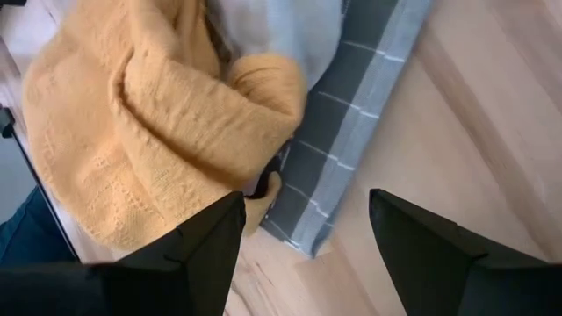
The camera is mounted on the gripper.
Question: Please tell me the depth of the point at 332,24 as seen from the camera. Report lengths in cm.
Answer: ~18.3 cm.

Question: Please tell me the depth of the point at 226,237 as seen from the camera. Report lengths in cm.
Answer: ~8.2 cm.

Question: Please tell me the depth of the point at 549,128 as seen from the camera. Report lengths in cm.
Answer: ~14.9 cm.

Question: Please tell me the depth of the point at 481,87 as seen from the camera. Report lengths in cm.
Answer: ~15.8 cm.

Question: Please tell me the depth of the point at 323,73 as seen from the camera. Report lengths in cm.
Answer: ~19.6 cm.

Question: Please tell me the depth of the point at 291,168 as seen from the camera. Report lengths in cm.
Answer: ~22.8 cm.

